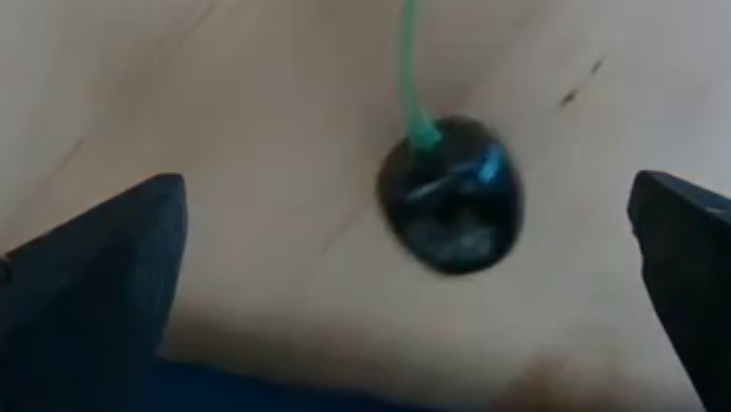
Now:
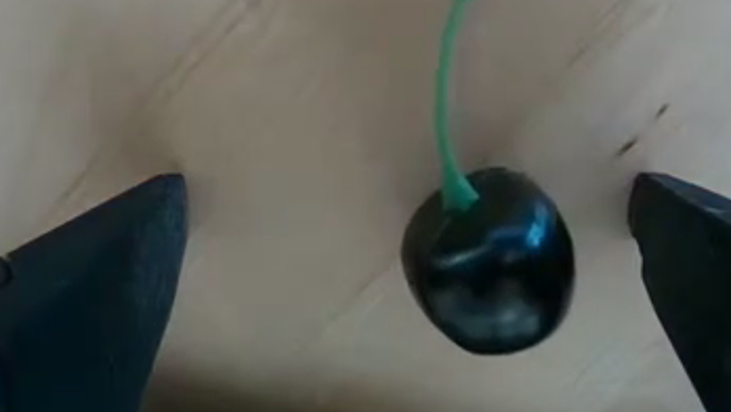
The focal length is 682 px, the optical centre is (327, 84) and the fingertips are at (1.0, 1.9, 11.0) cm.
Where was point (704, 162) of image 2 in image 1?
[635, 111]
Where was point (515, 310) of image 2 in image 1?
[473, 235]
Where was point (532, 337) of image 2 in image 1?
[488, 258]
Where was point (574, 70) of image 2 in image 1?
[524, 30]
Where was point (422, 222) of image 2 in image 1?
[393, 163]
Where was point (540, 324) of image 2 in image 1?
[494, 247]
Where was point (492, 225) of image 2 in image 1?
[452, 161]
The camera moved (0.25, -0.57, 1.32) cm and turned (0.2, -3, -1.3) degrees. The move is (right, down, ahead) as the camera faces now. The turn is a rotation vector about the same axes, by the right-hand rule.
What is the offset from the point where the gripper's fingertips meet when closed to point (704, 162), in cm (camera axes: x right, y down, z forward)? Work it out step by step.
Same point in image 1: (635, 111)
Lens distortion: small
With the camera's turn undone = (635, 111) rotated by (-0.2, 3, 1.3) degrees = (678, 122)
Parallax in y = 122 - 162 = -40 px
Pixels from centre = 122 - 84 = 38 px
Depth = (focal length * move down - pixels from centre * move ahead) / parallax = (682 * (-0.57) - 38 * 1.32) / (-40) = (-388.74 - 50.16) / (-40) = -438.9 / (-40) = 11.0 cm
Right of the camera = (x - centre x) * depth / focal length = (704 - 327) * 11.0 / 682 = 6.1 cm
Down from the camera = (y - centre y) * depth / focal length = (162 - 84) * 11.0 / 682 = 1.3 cm
Offset = (right, down, depth) - fingertips = (6.1, 1.3, 11.0) - (1.0, 1.9, 11.0) = (5.1, -0.6, 0.0) cm
Would closing now pinch that exact spot? no
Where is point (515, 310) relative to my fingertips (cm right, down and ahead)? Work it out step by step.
Same point in image 1: (473, 235)
Lens distortion: small
With the camera's turn undone = (473, 235) rotated by (-0.2, 3, 1.3) degrees = (507, 243)
Parallax in y = 243 - 310 = -67 px
Pixels from centre = 243 - 84 = 159 px
Depth = (focal length * move down - pixels from centre * move ahead) / parallax = (682 * (-0.57) - 159 * 1.32) / (-67) = (-388.74 - 209.88) / (-67) = -598.62 / (-67) = 8.9 cm
Right of the camera = (x - centre x) * depth / focal length = (515 - 327) * 8.9 / 682 = 2.5 cm
Down from the camera = (y - centre y) * depth / focal length = (310 - 84) * 8.9 / 682 = 2.9 cm
Offset = (right, down, depth) - fingertips = (2.5, 2.9, 8.9) - (1.0, 1.9, 11.0) = (1.5, 1.0, -2.1) cm
Would closing now pinch that exact spot? yes
